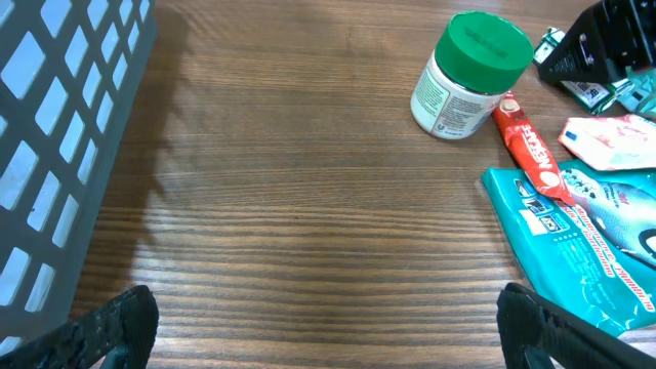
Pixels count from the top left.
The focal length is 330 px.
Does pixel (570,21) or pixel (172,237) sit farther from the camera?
pixel (570,21)
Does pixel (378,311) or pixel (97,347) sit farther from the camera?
pixel (378,311)
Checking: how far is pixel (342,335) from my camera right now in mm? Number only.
207
